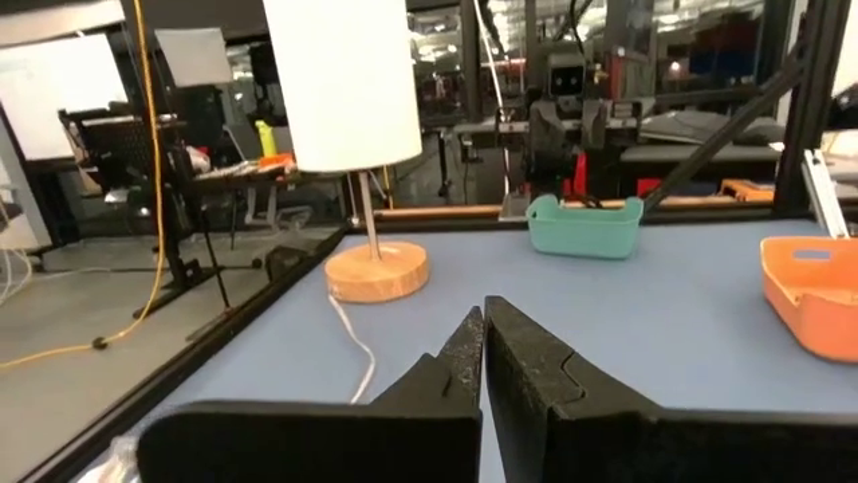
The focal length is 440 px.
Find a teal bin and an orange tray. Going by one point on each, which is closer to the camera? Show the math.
Teal bin: pixel (573, 232), depth ~ 61.2 cm
Orange tray: pixel (809, 262), depth ~ 46.1 cm
Comparison: 46.1 < 61.2
Closer: orange tray
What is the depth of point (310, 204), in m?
3.439
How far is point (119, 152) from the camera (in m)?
2.251
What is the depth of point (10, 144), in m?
3.944
